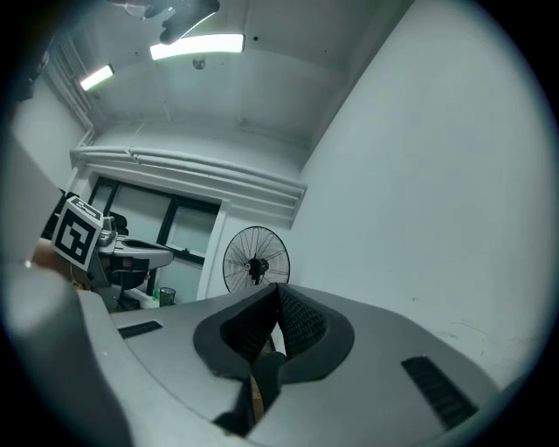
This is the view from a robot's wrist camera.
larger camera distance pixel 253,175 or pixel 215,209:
Pixel 215,209.
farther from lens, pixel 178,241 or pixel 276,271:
Pixel 178,241.
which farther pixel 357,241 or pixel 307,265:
Pixel 307,265.
